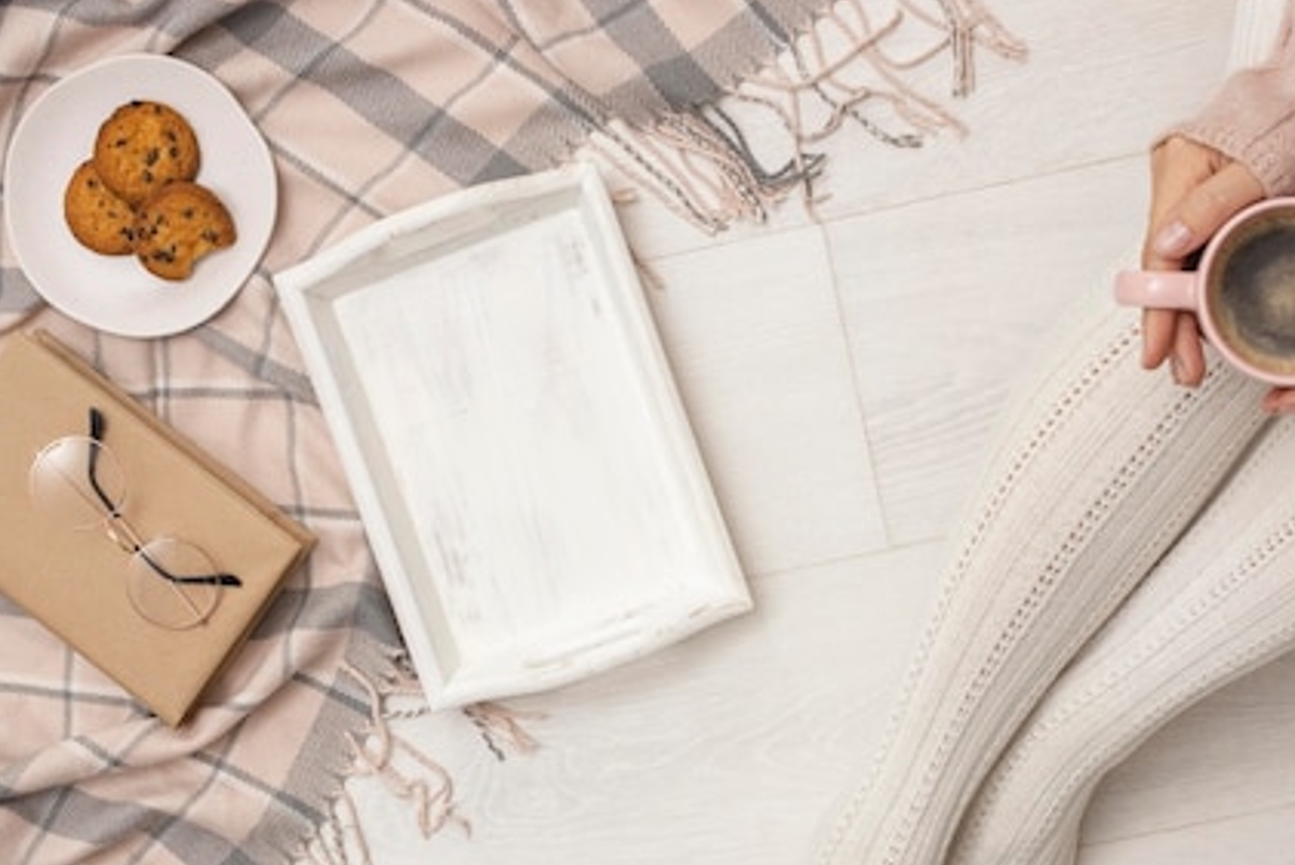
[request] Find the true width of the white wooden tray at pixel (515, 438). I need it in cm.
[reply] 19.8 centimeters
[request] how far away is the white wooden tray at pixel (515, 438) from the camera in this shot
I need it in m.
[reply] 1.531 meters
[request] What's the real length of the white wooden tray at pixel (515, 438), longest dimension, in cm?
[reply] 29.1 centimeters
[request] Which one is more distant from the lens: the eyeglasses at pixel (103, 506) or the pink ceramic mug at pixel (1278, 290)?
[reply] The eyeglasses
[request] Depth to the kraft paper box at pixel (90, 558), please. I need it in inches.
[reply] 58.8 inches
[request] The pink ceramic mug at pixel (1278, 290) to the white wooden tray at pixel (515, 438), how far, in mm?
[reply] 511 millimeters
